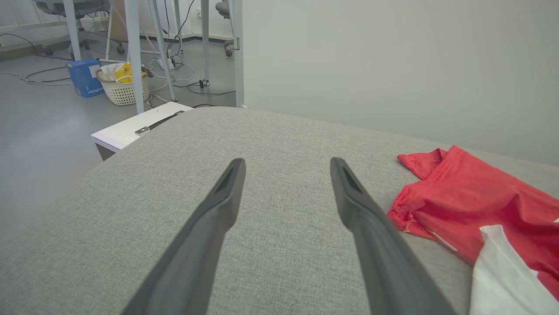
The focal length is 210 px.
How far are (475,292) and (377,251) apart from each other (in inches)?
7.97

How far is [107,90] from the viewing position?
1.20m

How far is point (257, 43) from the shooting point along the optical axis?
24.43 inches

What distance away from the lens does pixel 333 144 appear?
1.152 feet

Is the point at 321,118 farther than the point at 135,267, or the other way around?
the point at 321,118

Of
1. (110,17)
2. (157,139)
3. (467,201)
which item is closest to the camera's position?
(467,201)

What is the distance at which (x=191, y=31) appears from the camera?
9.603 feet

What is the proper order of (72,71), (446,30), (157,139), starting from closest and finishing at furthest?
(157,139), (446,30), (72,71)

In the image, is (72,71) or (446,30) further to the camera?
(72,71)

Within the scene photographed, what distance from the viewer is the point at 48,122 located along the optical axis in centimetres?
107.8

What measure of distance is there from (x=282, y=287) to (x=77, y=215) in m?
0.23

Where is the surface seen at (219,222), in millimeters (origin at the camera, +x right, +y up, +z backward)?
(-21, -25, -74)

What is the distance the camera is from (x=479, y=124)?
0.56 meters

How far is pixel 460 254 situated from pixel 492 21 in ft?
1.78

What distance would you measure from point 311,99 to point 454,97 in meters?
0.38

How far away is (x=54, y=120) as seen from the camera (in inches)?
43.10

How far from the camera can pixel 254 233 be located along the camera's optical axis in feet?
0.69

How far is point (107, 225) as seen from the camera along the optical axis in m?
0.21

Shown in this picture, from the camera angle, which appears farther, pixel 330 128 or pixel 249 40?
pixel 249 40

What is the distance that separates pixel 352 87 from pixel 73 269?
2.137 ft

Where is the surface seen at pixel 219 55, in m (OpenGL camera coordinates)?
(-0.690, 1.097, -2.455)

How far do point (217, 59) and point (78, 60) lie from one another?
124.7 cm

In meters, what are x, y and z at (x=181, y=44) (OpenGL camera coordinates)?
(-1.024, 1.108, -2.197)
